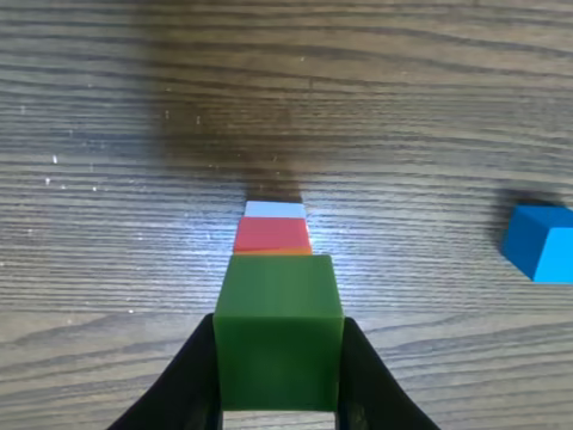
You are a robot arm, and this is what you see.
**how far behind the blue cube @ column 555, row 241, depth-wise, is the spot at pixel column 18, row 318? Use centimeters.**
The spot at pixel column 18, row 318 is farther by 3.4 centimeters.

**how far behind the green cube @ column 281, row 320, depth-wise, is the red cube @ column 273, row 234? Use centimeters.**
The red cube @ column 273, row 234 is farther by 5.8 centimeters.

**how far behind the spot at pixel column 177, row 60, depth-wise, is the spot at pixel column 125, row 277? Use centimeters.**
The spot at pixel column 125, row 277 is farther by 3.3 centimeters.

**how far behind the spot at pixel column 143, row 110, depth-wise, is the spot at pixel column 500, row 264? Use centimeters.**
The spot at pixel column 500, row 264 is farther by 3.1 centimeters.

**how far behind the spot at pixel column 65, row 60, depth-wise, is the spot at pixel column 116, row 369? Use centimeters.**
The spot at pixel column 116, row 369 is farther by 5.3 centimeters.

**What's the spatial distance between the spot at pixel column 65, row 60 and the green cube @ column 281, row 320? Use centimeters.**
I get 14.3 centimeters.

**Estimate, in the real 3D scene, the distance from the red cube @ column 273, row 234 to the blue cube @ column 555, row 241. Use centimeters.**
11.8 centimeters

